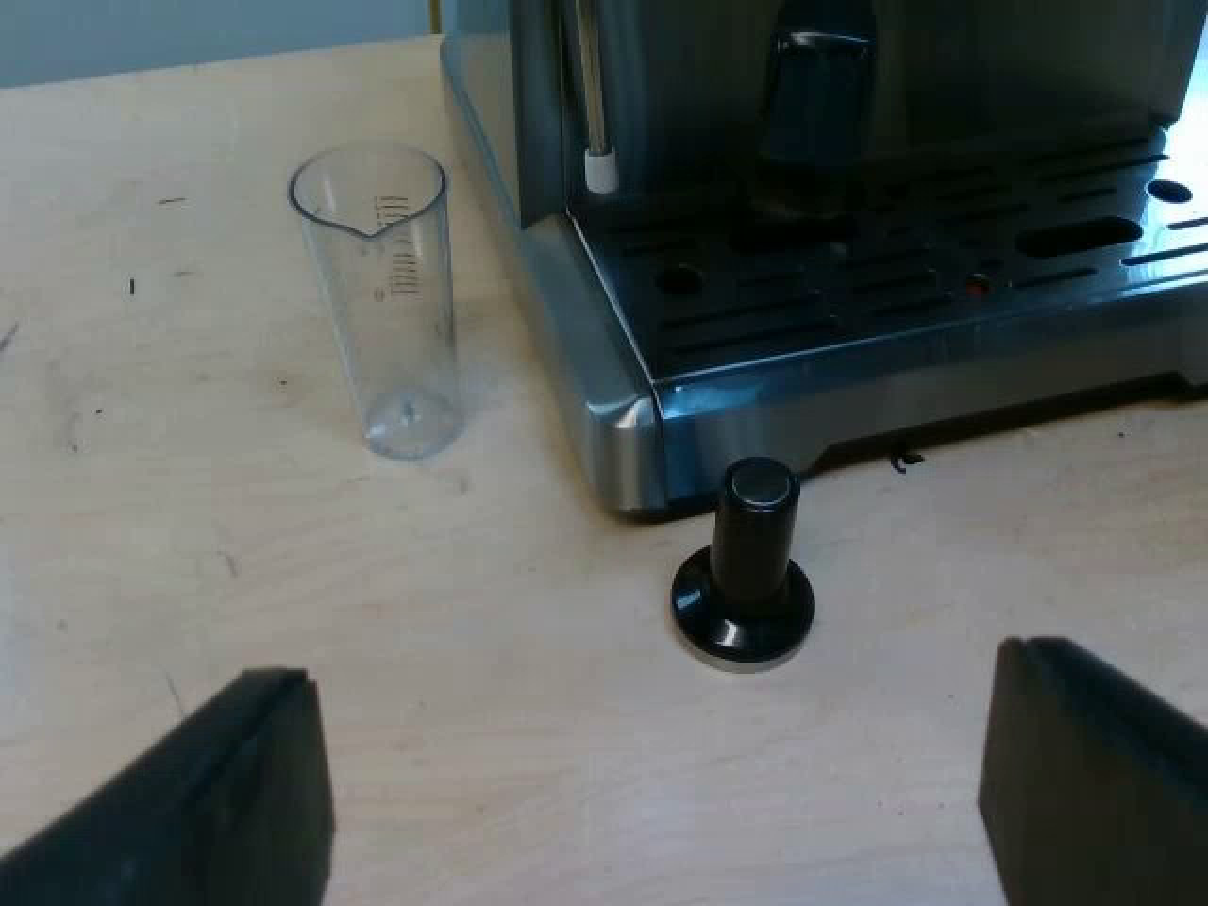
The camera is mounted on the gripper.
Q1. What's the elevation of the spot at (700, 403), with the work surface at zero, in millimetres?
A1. Around 54 millimeters.

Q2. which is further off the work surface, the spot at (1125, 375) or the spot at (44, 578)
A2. The spot at (1125, 375).

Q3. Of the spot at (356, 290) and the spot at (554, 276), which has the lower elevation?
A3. The spot at (554, 276).

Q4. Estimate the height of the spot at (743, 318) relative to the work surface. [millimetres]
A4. Around 56 millimeters.

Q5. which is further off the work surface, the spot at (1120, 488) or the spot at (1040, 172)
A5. The spot at (1040, 172).

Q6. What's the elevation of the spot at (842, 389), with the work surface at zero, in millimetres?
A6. Around 50 millimeters.

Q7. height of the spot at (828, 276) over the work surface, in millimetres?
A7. Around 56 millimeters.

